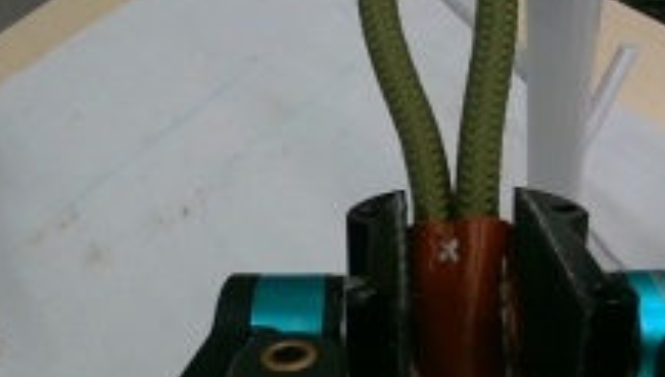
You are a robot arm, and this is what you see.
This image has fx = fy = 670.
Distance from the surface at (111, 93) to the surface at (228, 360)? (Unit: millimetres) Number only.
=> 407
Distance from the surface at (157, 170) to the surface at (298, 240)? (Unit: millimetres) Number only.
=> 107
Distance from the surface at (29, 133) to the surface at (433, 262)? (Unit: millimetres) Number only.
=> 416
What depth would a depth sensor at the camera report for the surface at (298, 240)? (Unit: millimetres) Number only.
=> 354
Depth to the surface at (228, 360), please. (Unit: millimetres) Number only.
=> 78
Is the surface at (111, 93) nearer than 600 mm to the camera or not? Reply YES or NO.
=> YES.
Estimate the camera's range to the surface at (363, 222). (Unit: millimetres) Number only.
=> 97
What is the depth value of the surface at (157, 170)? (Unit: millimetres) Number only.
=> 406
